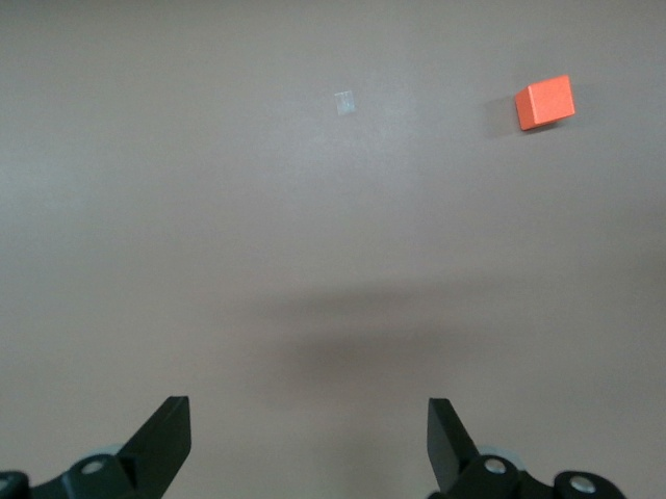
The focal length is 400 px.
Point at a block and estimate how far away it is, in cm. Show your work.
Pixel: (544, 103)
Endpoints: (539, 81), (550, 121)
Span in pixels = sqrt((550 - 539)^2 + (121 - 81)^2) = 41 px
Physical span: about 5.1 cm
Depth = focal length * physical span / span in pixels = 400 * 5.1 / 41 = 49.8 cm
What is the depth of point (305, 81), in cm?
55.6
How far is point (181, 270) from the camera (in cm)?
60.8
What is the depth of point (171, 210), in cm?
59.6
